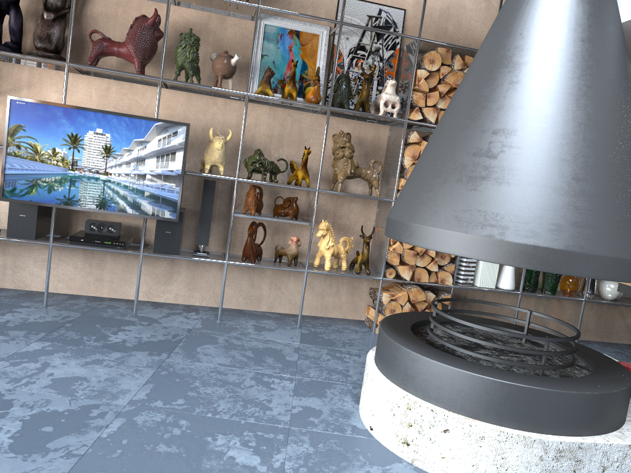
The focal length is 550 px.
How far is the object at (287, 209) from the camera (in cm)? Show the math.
Edge pixels: (273, 208), (298, 208)
True span: about 17.9 cm
Span in pixels = 298 - 273 = 25 px
Distance from the camera = focal length * true span / span in pixels = 550 * 17.9 / 25 = 393.8 cm
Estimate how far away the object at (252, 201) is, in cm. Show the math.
Edge pixels: (257, 185), (251, 214)
True span: about 21.2 cm
Span in pixels = sqrt((257 - 251)^2 + (214 - 185)^2) = 30 px
Distance from the camera = focal length * true span / span in pixels = 550 * 21.2 / 30 = 388.7 cm
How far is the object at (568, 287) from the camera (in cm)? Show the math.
Edge pixels: (569, 275), (569, 296)
True span: about 17.1 cm
Span in pixels = 296 - 275 = 21 px
Distance from the camera = focal length * true span / span in pixels = 550 * 17.1 / 21 = 447.9 cm
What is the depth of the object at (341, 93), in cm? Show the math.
Edge pixels: (346, 72), (340, 108)
True span: about 25.6 cm
Span in pixels = sqrt((346 - 340)^2 + (108 - 72)^2) = 36 px
Distance from the camera = focal length * true span / span in pixels = 550 * 25.6 / 36 = 391.1 cm
